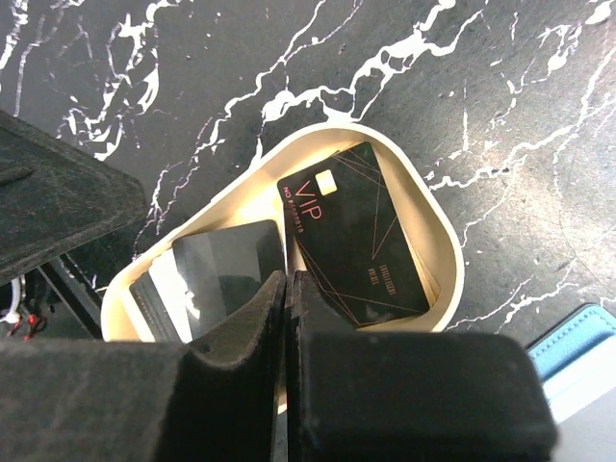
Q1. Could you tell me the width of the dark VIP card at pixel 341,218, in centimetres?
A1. 5.1 cm

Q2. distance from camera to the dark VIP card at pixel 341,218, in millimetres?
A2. 185 mm

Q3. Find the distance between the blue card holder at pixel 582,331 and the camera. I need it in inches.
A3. 6.5 in

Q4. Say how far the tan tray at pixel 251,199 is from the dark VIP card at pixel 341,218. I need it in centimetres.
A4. 4.8 cm

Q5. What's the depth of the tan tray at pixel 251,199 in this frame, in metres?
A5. 0.197 m

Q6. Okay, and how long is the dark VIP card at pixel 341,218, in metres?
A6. 0.083 m

